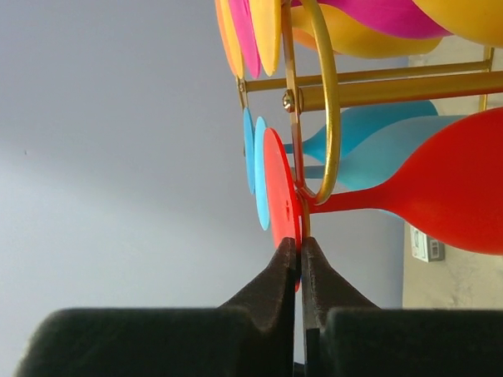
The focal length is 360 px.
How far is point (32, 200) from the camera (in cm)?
64.5
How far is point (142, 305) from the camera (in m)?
0.730
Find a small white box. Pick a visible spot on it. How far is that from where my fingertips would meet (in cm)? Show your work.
Where the fingertips would meet: at (299, 242), depth: about 15.0 cm
Small white box: at (427, 247), depth: about 62.6 cm
Forward = object depth - fingertip depth = 62.6 - 15.0 = 47.6 cm
Right of the fingertips: about 21.7 cm
Down from the fingertips: about 5.8 cm
Distance = sqrt(forward^2 + right^2 + down^2) = sqrt(47.6^2 + 21.7^2 + 5.8^2) = 52.6 cm
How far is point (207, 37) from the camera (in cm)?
62.5
